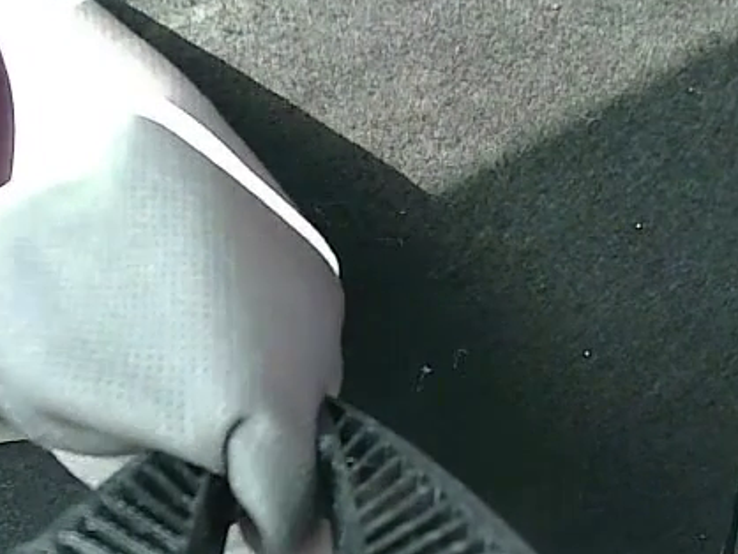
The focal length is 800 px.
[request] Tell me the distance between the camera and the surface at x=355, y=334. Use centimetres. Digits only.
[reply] 25.7
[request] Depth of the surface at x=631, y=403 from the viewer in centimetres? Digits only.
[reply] 26.8
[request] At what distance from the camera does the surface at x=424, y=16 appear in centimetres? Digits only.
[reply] 24.0
